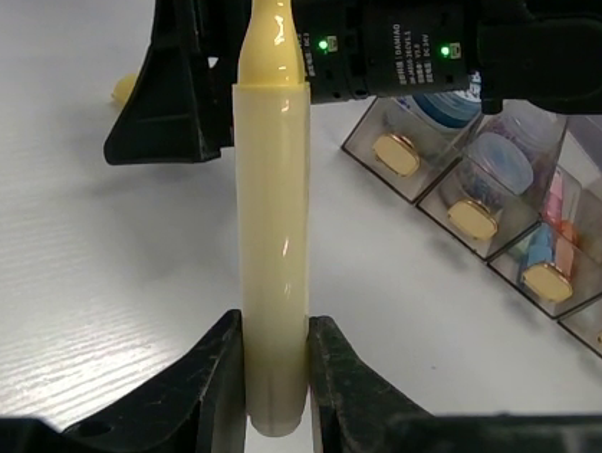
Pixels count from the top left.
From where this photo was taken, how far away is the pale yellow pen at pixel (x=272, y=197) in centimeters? 10.9 cm
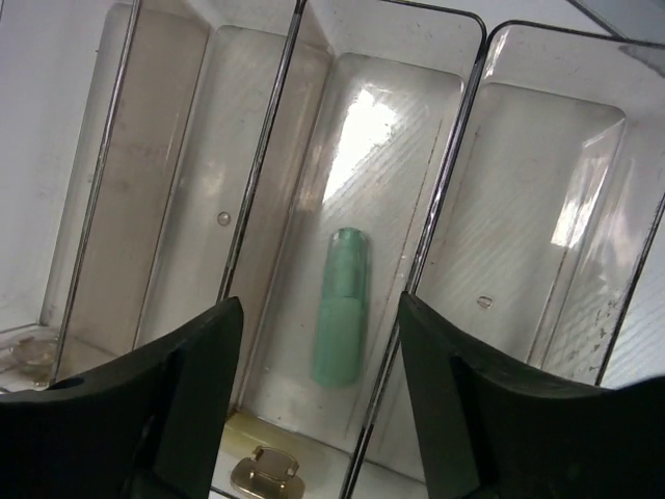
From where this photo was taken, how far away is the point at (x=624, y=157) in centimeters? 20.4 cm
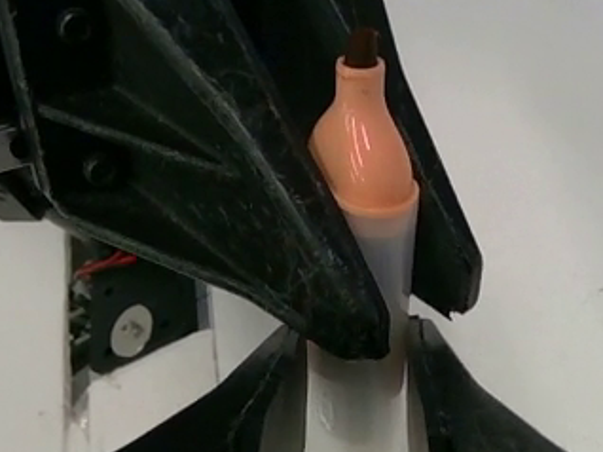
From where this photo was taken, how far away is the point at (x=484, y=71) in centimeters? 37.5 cm
